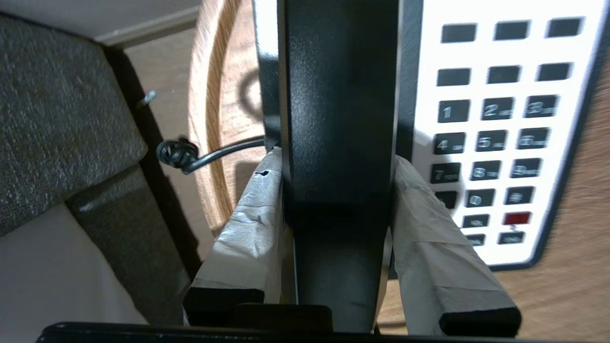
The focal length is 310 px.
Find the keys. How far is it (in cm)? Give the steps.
Location: (496, 143)
Edges: (477, 141), (505, 140)
Apparent size = √((505 − 477)² + (141 − 140)²) = 28 px
Actual size ≈ 1.4 cm
Distance from the camera = focal length × actual size ÷ apparent size = 310 × 1.4 ÷ 28 = 15.5 cm
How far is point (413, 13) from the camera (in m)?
0.128
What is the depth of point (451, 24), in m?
0.129
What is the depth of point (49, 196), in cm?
40.0
